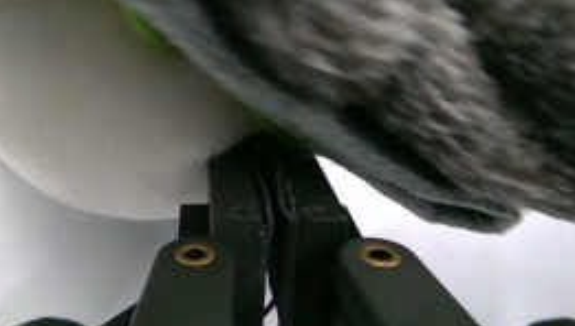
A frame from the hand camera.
Seen from the camera, which is farther off, pixel (60,5) or pixel (89,274)? -> pixel (89,274)
What is the depth value of pixel (311,252) in mm? Roughly is fine. Number only. -> 82
Depth estimate for pixel (148,256), please. (Unit: mm) Roughly is fine. Number only. -> 200
Tell me how far it is between pixel (311,252) and pixel (461,287). (Unit: mm) Roughly is fine. Number only. -> 184
In terms of depth, which comes first from the camera: pixel (388,148) or pixel (461,287)? -> pixel (388,148)
